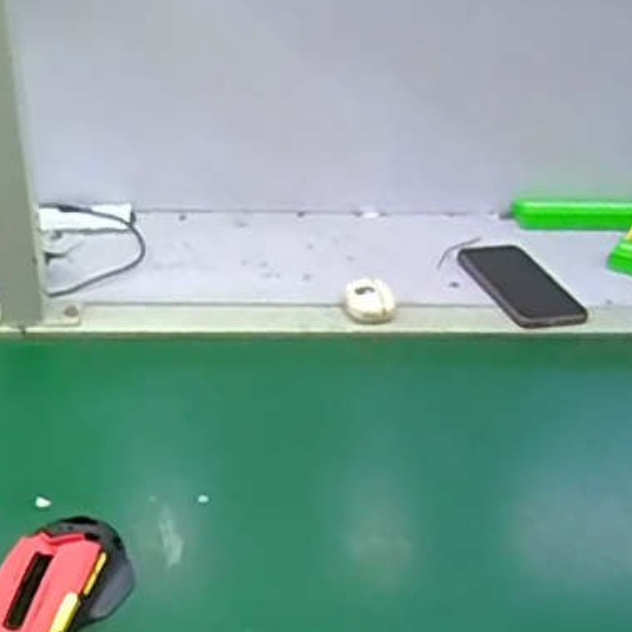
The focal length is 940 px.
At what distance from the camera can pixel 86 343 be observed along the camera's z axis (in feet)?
2.78

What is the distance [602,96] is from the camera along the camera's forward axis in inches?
48.85

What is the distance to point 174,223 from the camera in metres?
1.05

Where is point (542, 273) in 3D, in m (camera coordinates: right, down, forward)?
(0.232, -0.042, 0.970)

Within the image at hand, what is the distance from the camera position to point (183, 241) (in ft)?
3.29

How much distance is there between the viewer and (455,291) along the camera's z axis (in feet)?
3.13

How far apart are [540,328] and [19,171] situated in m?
0.49

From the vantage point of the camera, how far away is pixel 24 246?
0.80 m

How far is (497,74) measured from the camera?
47.76 inches

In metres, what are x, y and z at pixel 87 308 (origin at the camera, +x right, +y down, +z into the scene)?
(-0.211, -0.006, 0.871)

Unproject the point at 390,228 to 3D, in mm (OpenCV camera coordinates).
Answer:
(85, -99, 1084)

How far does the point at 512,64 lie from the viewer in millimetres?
1188

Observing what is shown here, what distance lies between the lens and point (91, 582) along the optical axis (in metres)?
0.56
